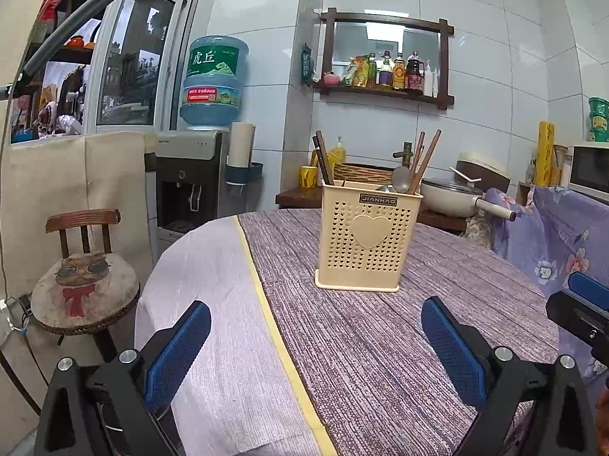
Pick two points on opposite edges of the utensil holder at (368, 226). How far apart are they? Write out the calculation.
Real size ≈ 12.9 cm
Edges: (320, 233), (409, 241)
Apparent size = √((409 − 320)² + (241 − 233)²) = 89 px
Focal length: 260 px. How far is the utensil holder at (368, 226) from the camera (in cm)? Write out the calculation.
Distance from the camera = focal length × real size ÷ apparent size = 260 × 12.9 ÷ 89 = 37.7 cm
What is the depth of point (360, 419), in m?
0.170
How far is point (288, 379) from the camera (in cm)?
21.0
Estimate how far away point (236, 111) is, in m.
0.982
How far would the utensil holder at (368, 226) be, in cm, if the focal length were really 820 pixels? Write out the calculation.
Distance from the camera = focal length × real size ÷ apparent size = 820 × 12.9 ÷ 89 = 118.9 cm
